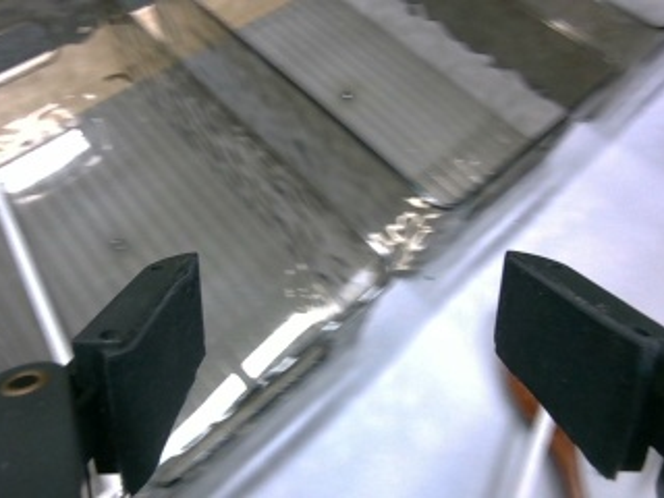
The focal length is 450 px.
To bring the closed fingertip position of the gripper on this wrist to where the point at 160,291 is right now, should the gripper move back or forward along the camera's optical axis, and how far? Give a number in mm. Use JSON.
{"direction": "back", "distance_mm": 34}

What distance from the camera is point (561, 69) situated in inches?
10.72

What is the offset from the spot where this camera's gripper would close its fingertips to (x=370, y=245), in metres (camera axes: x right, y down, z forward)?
(0.010, -0.009, 0.071)

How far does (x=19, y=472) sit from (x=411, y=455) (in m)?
0.202

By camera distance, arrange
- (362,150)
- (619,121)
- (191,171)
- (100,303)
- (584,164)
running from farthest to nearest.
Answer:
(619,121)
(584,164)
(191,171)
(100,303)
(362,150)

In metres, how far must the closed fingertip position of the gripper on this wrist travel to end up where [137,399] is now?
0.060

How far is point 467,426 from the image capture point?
0.228m

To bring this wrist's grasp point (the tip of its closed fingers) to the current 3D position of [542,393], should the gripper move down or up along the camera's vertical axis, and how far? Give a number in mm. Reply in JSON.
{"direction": "down", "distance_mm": 20}

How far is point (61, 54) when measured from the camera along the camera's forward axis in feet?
0.917

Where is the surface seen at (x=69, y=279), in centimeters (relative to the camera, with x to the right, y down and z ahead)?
(-14.5, 1.7, 24.3)

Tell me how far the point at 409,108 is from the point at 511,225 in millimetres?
110

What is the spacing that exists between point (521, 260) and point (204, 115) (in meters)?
0.195

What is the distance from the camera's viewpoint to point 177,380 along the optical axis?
0.083m

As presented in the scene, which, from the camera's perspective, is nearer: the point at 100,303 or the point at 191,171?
the point at 100,303

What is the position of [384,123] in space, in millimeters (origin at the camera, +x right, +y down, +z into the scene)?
(37, -88, 316)

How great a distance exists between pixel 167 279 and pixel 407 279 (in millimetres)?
194

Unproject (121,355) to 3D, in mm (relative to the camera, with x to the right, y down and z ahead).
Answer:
(-30, 15, 63)

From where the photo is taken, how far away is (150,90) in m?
0.286

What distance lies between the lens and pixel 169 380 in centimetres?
7.9

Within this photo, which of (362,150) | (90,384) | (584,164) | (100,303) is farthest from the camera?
(584,164)

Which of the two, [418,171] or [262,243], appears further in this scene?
[418,171]

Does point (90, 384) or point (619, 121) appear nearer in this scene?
point (90, 384)

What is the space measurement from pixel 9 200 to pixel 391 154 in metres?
0.240

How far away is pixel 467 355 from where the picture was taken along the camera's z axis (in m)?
0.245

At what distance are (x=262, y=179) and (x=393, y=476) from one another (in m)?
0.159

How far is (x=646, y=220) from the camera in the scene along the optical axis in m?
0.298

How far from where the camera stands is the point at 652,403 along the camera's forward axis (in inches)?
2.67
